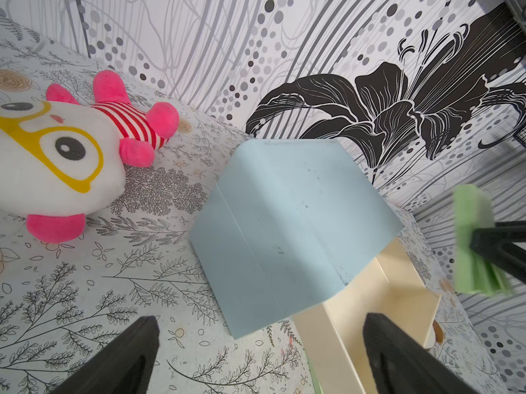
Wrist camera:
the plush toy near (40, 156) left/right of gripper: Left.
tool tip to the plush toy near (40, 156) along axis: 12 centimetres.
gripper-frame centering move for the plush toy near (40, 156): Left 18 centimetres; up 3 centimetres.
